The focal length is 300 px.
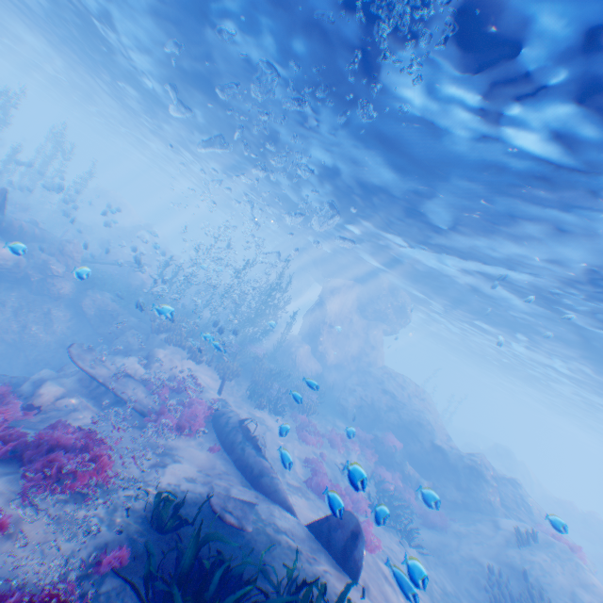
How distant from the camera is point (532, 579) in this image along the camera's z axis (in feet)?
38.1

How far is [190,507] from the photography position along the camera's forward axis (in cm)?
606

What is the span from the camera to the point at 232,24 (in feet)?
32.4

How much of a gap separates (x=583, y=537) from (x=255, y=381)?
106 ft

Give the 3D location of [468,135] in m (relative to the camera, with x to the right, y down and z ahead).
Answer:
(4.71, -4.69, 8.50)

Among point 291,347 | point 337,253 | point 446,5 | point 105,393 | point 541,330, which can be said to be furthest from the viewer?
point 337,253

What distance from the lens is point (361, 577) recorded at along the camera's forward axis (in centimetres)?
655

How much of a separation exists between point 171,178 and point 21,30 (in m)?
30.7

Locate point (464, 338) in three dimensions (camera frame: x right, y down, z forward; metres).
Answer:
(18.98, 4.32, 35.00)

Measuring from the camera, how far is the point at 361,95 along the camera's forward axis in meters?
9.47

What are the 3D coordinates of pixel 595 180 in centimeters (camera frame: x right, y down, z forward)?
(737, -303, 755)

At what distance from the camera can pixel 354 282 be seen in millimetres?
29859

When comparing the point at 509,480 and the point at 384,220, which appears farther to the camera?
the point at 509,480

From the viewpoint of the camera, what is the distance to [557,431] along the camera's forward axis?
73.4m

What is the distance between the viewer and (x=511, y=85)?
21.8 ft

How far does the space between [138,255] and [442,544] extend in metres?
20.4

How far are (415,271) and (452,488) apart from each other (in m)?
14.0

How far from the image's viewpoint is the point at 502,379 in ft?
154

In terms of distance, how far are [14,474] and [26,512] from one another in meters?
1.05

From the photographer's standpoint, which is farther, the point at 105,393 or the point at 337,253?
the point at 337,253

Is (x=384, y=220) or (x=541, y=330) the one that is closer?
(x=384, y=220)

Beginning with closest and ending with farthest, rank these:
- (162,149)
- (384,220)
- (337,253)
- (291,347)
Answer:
(384,220) < (291,347) < (337,253) < (162,149)

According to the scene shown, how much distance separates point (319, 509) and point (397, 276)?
68.0 ft
